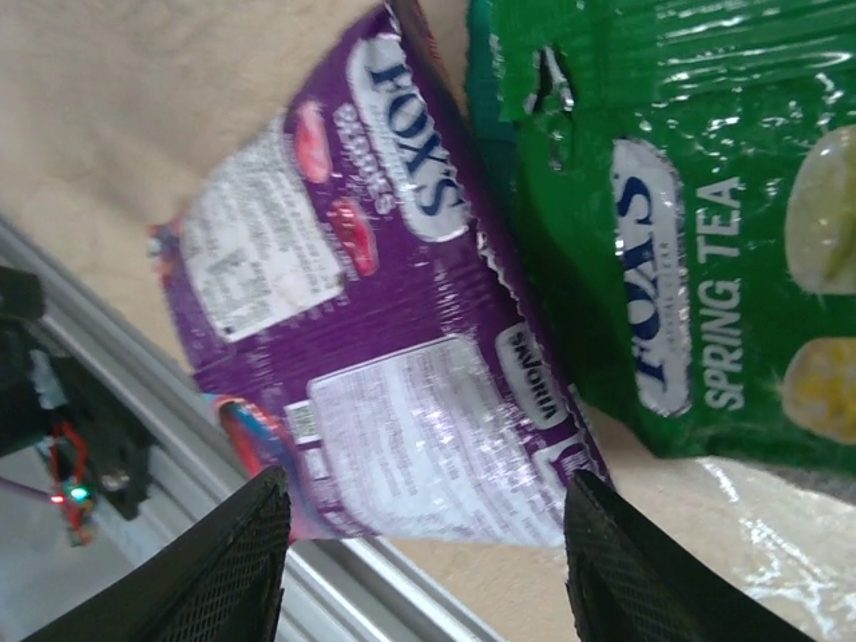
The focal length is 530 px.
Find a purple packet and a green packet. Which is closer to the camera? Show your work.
Purple packet: pixel (340, 270), depth: about 12.5 cm
Green packet: pixel (685, 221), depth: about 6.5 cm
Compare the depths: 6.5 < 12.5
Answer: green packet
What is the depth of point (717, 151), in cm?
5.9
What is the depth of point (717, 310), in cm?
6.7
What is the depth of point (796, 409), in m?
0.067
